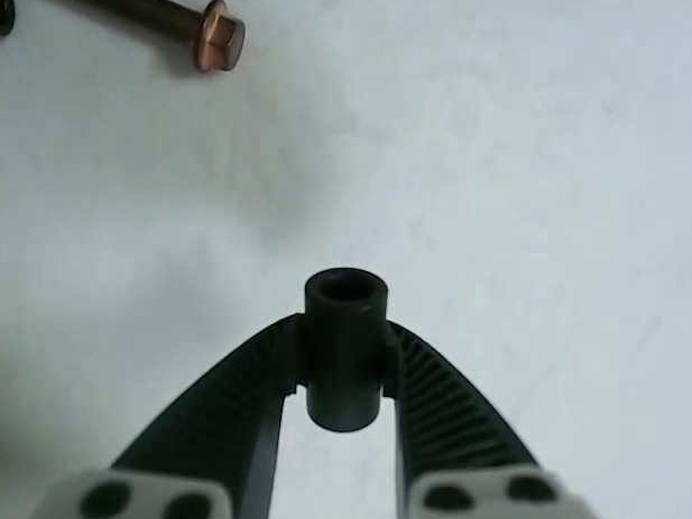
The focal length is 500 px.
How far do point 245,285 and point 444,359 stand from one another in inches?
3.07

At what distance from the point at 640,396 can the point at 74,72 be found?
0.22 m

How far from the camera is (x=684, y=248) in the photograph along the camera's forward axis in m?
0.18

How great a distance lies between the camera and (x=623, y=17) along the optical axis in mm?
169

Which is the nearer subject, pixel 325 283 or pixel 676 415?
pixel 325 283

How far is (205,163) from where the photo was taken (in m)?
0.16

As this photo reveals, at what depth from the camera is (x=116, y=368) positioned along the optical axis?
16.6 cm

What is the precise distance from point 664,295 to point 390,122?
0.399 ft

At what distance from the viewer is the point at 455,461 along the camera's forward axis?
0.270ft

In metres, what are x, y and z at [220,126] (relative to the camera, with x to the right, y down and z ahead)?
(-0.039, -0.041, 0.158)

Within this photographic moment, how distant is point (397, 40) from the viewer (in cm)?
16.0

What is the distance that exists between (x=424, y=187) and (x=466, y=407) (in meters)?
0.09

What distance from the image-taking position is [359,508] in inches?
7.27

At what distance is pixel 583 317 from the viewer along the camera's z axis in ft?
0.60

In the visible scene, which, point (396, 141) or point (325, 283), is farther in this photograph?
point (396, 141)

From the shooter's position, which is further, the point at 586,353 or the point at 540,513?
the point at 586,353

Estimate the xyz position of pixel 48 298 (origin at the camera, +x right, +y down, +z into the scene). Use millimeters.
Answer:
(-92, 12, 160)

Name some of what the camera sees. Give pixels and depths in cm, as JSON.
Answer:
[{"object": "sleeve", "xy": [347, 352], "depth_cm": 11.9}]
